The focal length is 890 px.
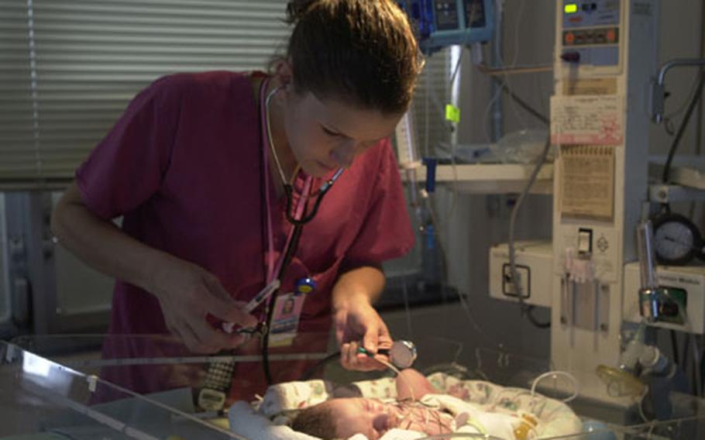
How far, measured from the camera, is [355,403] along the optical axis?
1.63 meters

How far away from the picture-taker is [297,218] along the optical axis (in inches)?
67.9

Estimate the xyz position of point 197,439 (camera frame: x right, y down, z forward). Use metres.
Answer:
(-0.23, 0.32, 1.30)

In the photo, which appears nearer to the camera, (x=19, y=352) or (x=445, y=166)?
(x=19, y=352)

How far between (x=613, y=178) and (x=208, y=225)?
97 centimetres

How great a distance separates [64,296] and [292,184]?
1329 mm

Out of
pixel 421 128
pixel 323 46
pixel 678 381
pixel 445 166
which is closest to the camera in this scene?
pixel 323 46

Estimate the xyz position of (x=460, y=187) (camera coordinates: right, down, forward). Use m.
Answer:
(0.30, -0.09, 2.49)

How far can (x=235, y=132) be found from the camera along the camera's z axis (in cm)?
174

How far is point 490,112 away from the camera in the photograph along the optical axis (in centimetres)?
332

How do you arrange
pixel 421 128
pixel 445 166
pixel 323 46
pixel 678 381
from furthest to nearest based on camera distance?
pixel 421 128 → pixel 445 166 → pixel 678 381 → pixel 323 46

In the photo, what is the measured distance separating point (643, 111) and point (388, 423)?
1.00m

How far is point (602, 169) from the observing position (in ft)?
6.95

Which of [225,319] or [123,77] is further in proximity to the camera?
[123,77]

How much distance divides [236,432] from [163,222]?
0.50m

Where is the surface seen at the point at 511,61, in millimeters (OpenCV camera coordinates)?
(577, -575, 3232)

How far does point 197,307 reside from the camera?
1.46 metres

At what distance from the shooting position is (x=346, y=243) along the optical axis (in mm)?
1884

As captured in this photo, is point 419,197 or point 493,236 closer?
point 419,197

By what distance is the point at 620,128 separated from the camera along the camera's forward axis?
6.81 feet

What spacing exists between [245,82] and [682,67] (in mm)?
1726

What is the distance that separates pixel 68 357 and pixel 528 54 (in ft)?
6.89

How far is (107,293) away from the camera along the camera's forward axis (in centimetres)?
286
